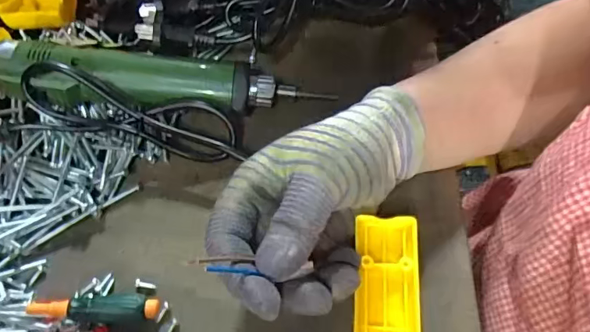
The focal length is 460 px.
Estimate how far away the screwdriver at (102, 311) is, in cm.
27.4
